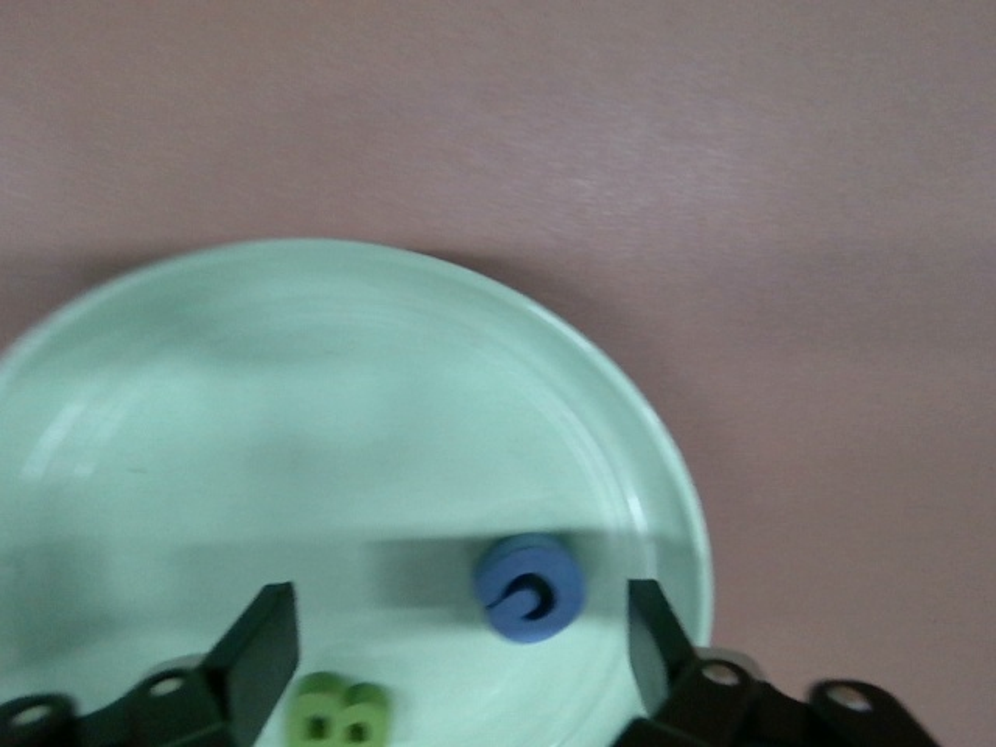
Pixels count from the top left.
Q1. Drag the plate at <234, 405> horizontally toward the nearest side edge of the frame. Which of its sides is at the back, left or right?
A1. right

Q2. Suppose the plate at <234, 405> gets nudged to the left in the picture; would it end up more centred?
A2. no

